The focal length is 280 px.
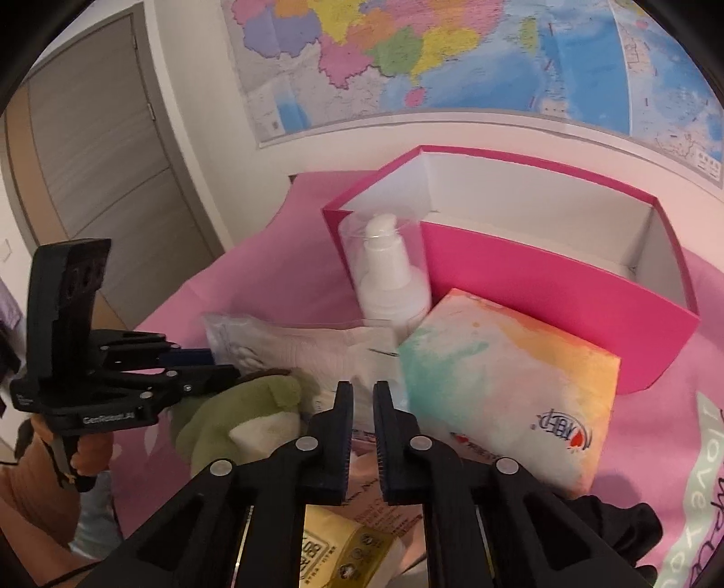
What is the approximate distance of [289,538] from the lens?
4.3 cm

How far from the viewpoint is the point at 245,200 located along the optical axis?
85.9cm

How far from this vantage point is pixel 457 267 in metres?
0.165

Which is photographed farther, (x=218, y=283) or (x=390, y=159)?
(x=390, y=159)

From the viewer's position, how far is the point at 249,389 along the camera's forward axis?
13.4cm

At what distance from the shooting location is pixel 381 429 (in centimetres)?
8.7

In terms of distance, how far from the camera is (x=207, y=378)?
0.143 meters

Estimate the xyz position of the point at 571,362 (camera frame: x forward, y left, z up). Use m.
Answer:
(0.110, -0.103, -0.022)

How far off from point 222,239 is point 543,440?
4.809 feet

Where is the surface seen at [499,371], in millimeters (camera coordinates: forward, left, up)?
(116, -62, -25)

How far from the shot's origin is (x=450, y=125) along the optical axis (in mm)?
285

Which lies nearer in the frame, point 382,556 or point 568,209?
point 382,556

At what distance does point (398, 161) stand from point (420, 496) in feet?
0.970

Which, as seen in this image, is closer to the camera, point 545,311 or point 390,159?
point 545,311

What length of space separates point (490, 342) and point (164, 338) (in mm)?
218

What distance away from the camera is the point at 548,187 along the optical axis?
221mm

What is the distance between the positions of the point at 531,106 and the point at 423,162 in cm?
15.5

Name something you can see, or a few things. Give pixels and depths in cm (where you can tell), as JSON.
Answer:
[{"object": "pastel tissue pack", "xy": [507, 394], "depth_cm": 10.8}, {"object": "white pump bottle", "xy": [389, 281], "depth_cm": 14.7}, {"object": "yellow wipes pack", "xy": [344, 557], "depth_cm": 8.1}, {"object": "frog", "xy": [235, 407], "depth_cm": 12.7}, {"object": "open pink box", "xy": [543, 272], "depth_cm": 12.7}, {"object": "black cloth", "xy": [611, 529]}]
